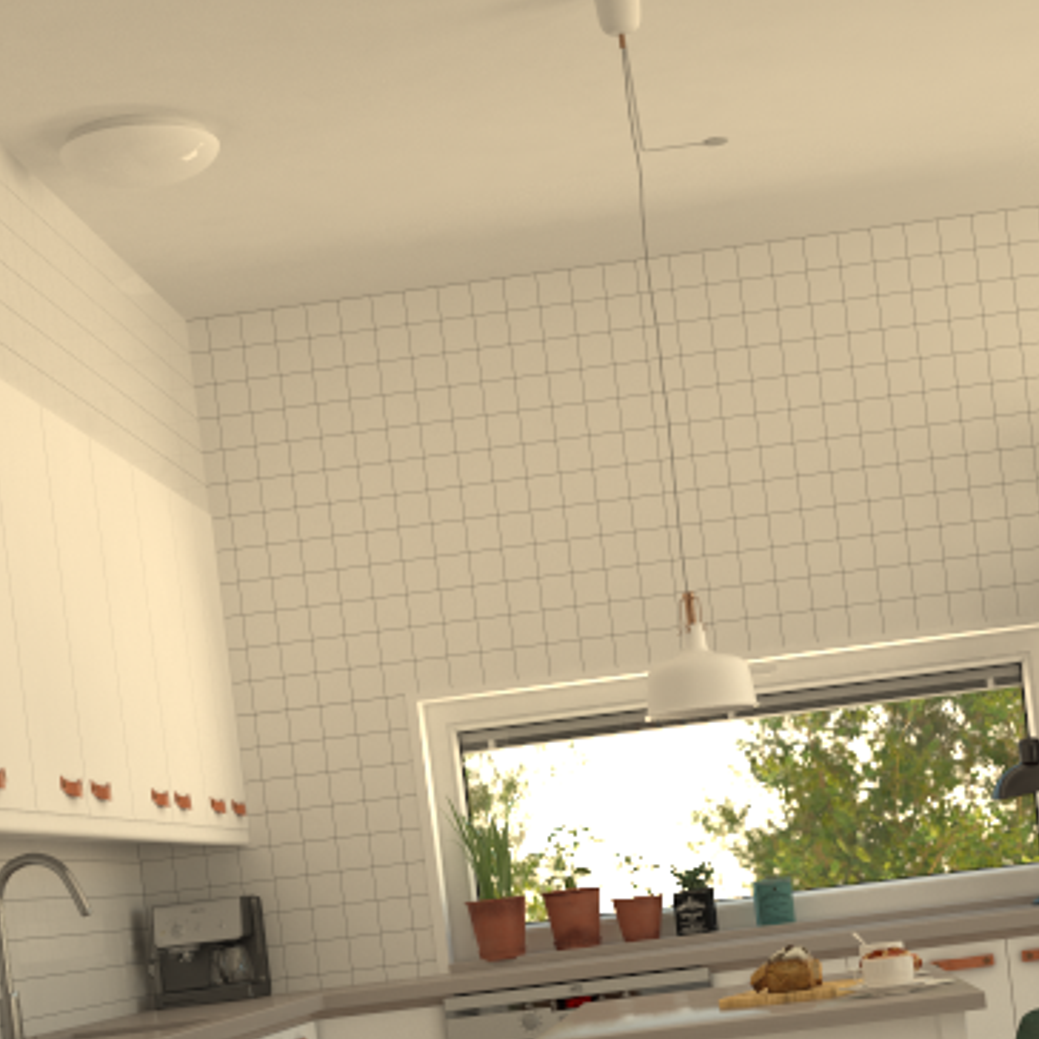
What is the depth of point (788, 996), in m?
4.857
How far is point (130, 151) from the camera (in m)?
5.564
